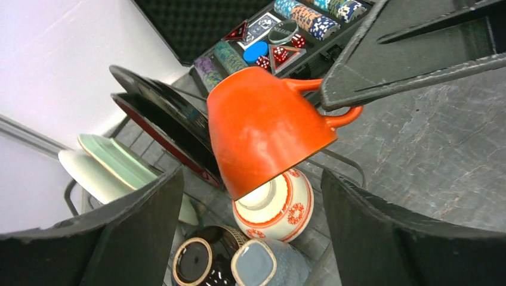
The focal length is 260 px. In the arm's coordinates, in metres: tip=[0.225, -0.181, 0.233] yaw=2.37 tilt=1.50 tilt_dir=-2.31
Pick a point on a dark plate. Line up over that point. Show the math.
Dark plate: pixel (173, 136)
Spot straight below the gripper: (253, 175)
Offset right in the picture ≈ -0.120 m
Offset up in the picture ≈ 0.099 m
Picture right, in the arm's axes = (cos(yaw), sin(yaw)) = (cos(2.37), sin(2.37)) = (-0.717, 0.697)
Picture up, in the arm's axes = (-sin(yaw), cos(yaw)) = (-0.697, -0.717)
Move = offset right × picture right + offset up × picture up = -0.120 × (-0.717, 0.697) + 0.099 × (-0.697, -0.717) = (0.017, -0.155) m
Target = tip + move = (0.225, -0.181) + (0.017, -0.155) = (0.242, -0.336) m
Length of the move = √(0.017² + (-0.155)²) = 0.156 m
Lined up before moving (within 0.02 m)? 0.156 ≥ 0.02, so no
